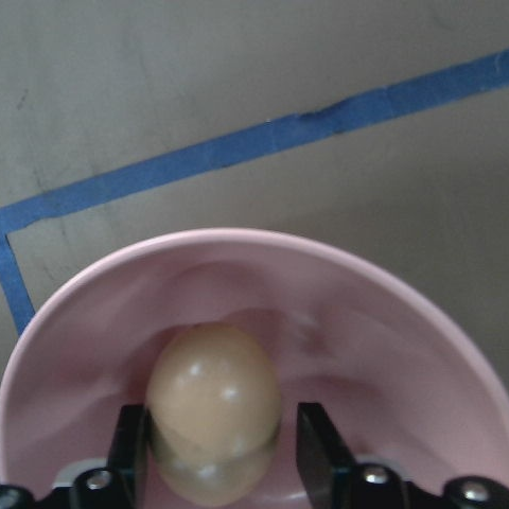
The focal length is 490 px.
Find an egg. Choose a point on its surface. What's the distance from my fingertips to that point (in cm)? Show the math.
Where the fingertips would meet: at (220, 432), depth ≈ 16.0 cm
Egg: at (213, 395), depth ≈ 14.4 cm
Ahead = object depth − fingertip depth = 14.4 − 16.0 = -1.6 cm
Right of the fingertips ≈ -0.3 cm
Down from the fingertips ≈ -1.7 cm
Total distance = √(ahead² + right² + down²) = √((-1.6)² + (-0.3)² + (-1.7)²) = 2.4 cm
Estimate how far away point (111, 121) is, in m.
0.17
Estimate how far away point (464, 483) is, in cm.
10.6
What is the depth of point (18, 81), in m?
0.18
